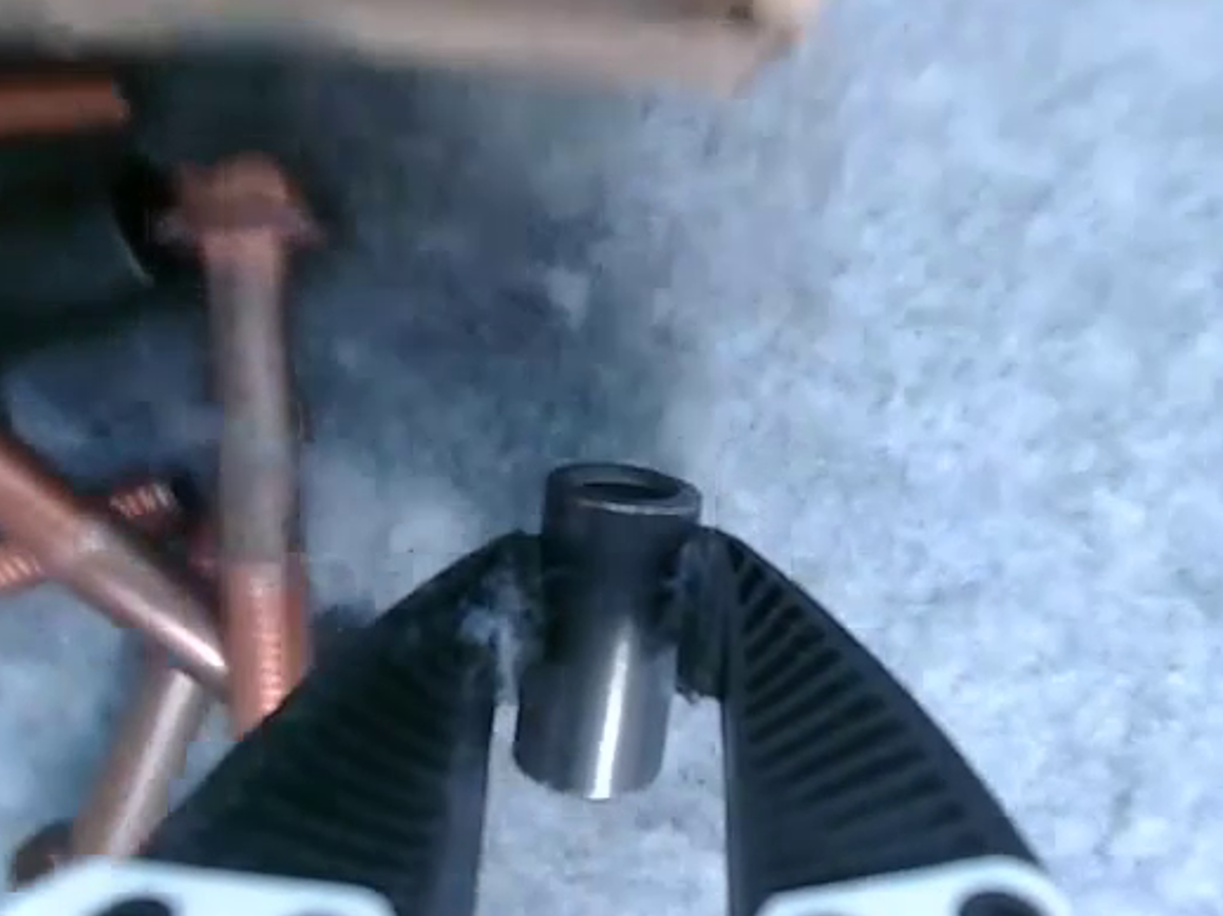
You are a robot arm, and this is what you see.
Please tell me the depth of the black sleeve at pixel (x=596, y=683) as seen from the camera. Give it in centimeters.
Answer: 11.5 cm
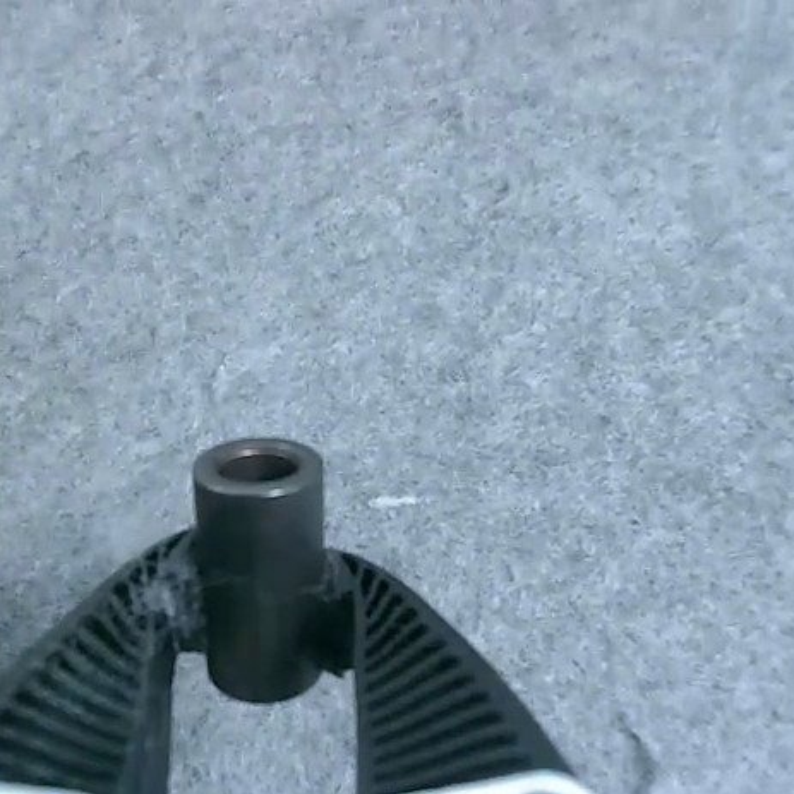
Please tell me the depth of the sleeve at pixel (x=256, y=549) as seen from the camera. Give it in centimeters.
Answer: 10.7 cm
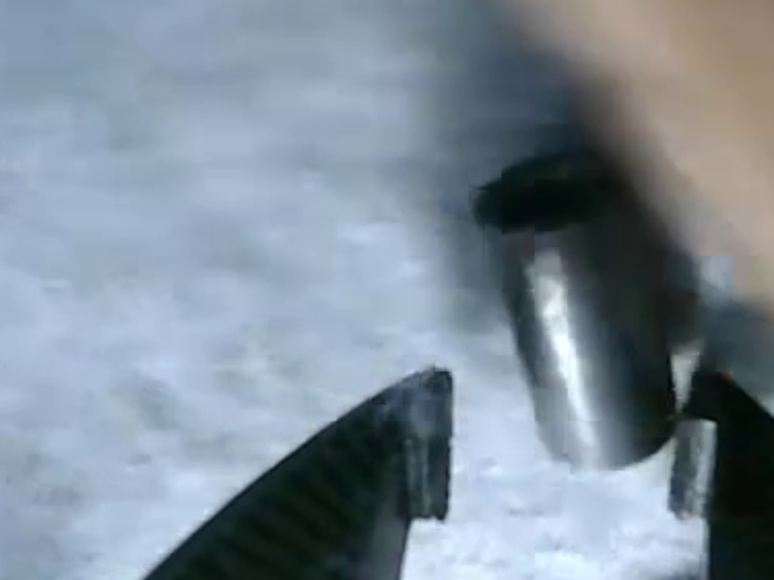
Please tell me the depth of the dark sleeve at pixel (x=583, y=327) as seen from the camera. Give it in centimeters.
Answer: 10.5 cm
